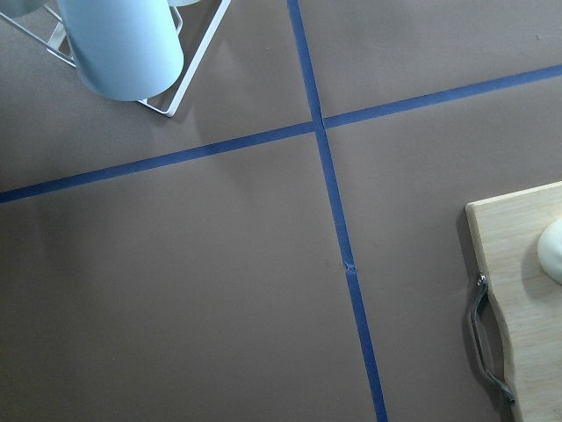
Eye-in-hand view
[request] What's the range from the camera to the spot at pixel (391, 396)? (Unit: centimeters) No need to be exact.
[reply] 37 centimeters
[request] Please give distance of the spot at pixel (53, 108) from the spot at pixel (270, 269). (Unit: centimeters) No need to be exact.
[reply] 26 centimeters
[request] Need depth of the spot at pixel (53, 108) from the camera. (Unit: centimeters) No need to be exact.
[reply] 39 centimeters
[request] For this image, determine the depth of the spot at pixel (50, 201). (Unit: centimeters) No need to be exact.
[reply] 39 centimeters
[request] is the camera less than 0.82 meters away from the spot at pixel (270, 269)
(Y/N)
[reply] Y
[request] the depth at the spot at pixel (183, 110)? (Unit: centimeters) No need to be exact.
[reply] 38 centimeters
